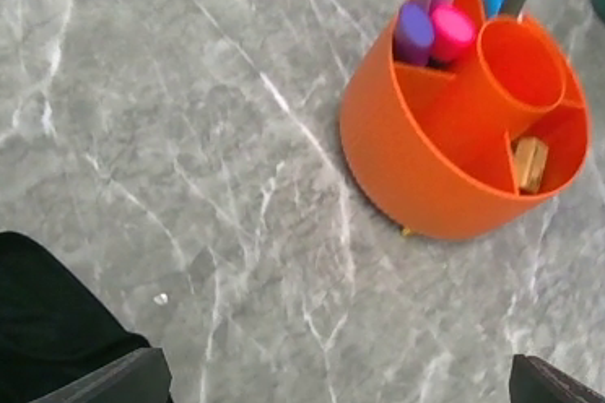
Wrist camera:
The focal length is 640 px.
Operator: Which half of the picture would contain the orange container at pixel 456,194, right or left, after a flip that keeps the left and right edges where they are?
Robot: right
Operator: For someone standing in front of the camera and facing it, is the orange container at pixel 456,194 to their left or right?
Robot: left
